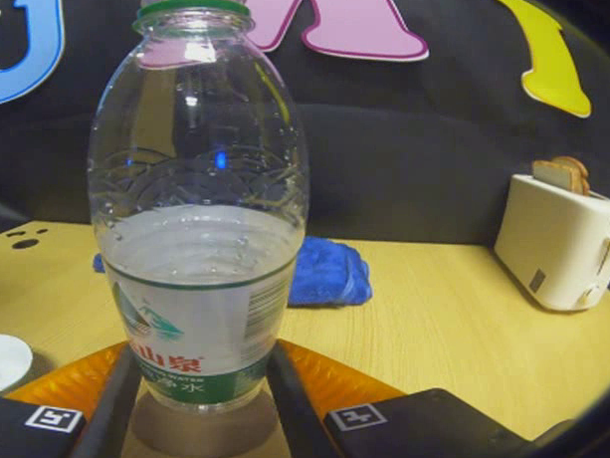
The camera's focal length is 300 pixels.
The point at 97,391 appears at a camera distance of 71 millimeters.
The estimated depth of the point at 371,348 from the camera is 241 millimeters.
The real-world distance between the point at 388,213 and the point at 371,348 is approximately 292 millimeters.
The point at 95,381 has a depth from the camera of 77 millimeters.
